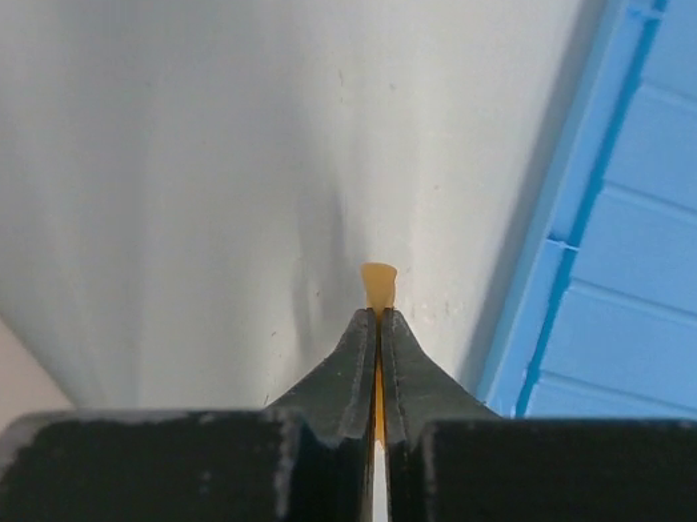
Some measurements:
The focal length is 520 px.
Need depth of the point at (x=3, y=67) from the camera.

18.7 centimetres

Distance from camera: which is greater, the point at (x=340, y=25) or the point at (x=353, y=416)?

the point at (x=340, y=25)

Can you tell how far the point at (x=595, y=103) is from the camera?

19.8 centimetres

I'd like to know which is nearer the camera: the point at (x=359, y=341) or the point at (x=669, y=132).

the point at (x=359, y=341)

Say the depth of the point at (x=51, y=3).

18.4 centimetres

